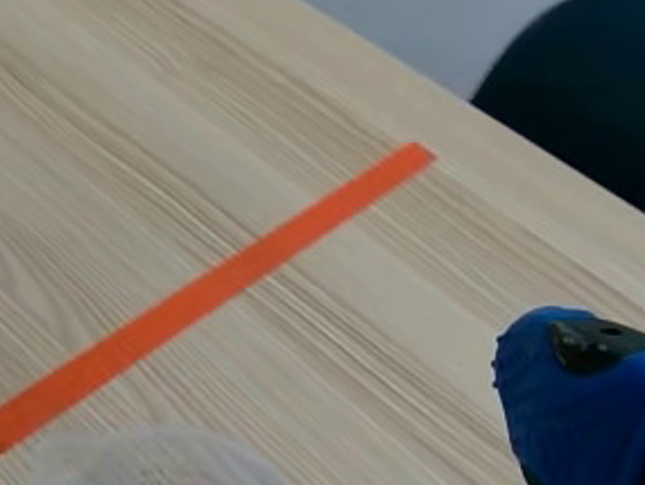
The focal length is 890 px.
Input: Say which is more distant from the camera: the surface at (x=247, y=1) or the surface at (x=329, y=218).
Output: When the surface at (x=247, y=1) and the surface at (x=329, y=218) are compared by camera distance, the farther is the surface at (x=247, y=1).
Input: Which of the surface at (x=417, y=420) or the surface at (x=566, y=205) is the shorter distance from the camera?
Output: Comparing the surface at (x=417, y=420) and the surface at (x=566, y=205), the smaller distance from the camera belongs to the surface at (x=417, y=420).
Input: If I'm looking through this camera, how far away is the surface at (x=281, y=452)?
Output: In camera coordinates, the surface at (x=281, y=452) has a depth of 15.0 inches.
Input: Give the 3D distance separating the surface at (x=417, y=420) and the surface at (x=247, y=1).
Output: The surface at (x=247, y=1) lies at a distance from the surface at (x=417, y=420) of about 13.7 inches.
Input: What distance is the surface at (x=121, y=130) from the camera at?
Output: The range from the camera to the surface at (x=121, y=130) is 20.0 inches.
